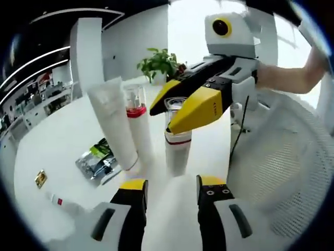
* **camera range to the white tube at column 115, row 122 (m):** 0.139
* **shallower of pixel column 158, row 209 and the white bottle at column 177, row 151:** white bottle at column 177, row 151
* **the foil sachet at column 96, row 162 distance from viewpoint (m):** 0.221
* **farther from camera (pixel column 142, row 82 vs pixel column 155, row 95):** pixel column 142, row 82
